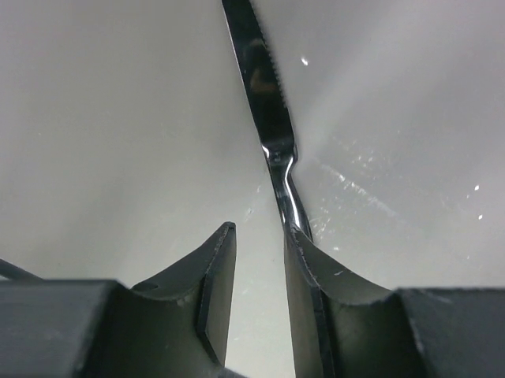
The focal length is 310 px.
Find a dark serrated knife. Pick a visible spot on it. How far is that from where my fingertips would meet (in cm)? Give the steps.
Where the fingertips would meet: at (258, 229), depth ≈ 14.9 cm
Dark serrated knife: at (269, 109), depth ≈ 17.5 cm
Ahead = object depth - fingertip depth = 17.5 - 14.9 = 2.6 cm
Right of the fingertips ≈ 0.6 cm
Down from the fingertips ≈ -6.4 cm
Total distance = √(ahead² + right² + down²) = √(2.6² + 0.6² + (-6.4)²) = 6.9 cm
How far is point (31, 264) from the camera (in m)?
0.224
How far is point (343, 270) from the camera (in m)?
0.088
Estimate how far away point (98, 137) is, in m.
0.185
